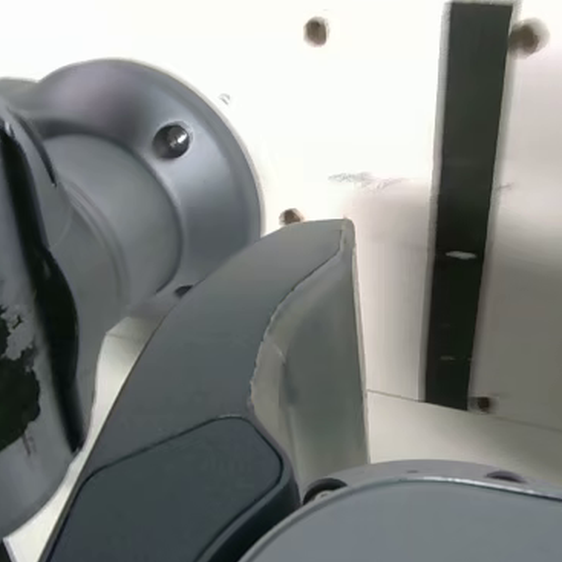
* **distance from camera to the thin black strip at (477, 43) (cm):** 17.6
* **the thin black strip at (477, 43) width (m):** 0.018
